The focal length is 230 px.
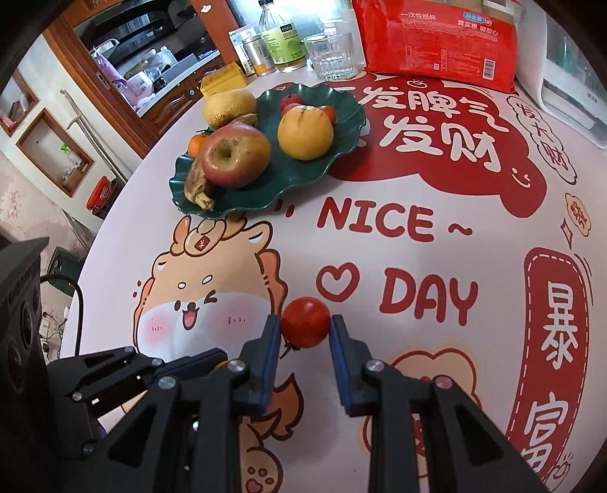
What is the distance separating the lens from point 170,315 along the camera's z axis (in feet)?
0.62

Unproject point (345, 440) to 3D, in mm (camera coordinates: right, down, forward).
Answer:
(26, 113, 113)

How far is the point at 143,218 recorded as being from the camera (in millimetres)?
279

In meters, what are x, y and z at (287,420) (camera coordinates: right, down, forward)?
(-0.011, 0.106, 0.128)

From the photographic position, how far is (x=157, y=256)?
0.23m

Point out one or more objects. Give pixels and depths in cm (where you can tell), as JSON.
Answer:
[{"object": "glass", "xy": [334, 55]}, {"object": "red packet", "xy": [436, 42]}, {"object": "dark green wavy plate", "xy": [304, 178]}, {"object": "small red tomato", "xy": [305, 321], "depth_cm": 11.2}]

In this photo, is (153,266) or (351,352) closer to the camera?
(351,352)

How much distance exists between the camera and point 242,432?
129 millimetres

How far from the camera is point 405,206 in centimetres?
17.1

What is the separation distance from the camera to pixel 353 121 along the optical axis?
0.20 m

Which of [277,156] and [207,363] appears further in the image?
[277,156]

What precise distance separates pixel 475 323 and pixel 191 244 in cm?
25.8

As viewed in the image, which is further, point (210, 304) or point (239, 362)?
point (210, 304)

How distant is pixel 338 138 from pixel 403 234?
0.380ft

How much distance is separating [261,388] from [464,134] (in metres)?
0.30

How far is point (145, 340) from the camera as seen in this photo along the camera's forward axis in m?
0.19

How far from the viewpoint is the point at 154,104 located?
0.86 metres

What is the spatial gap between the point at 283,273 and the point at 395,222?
0.09 meters
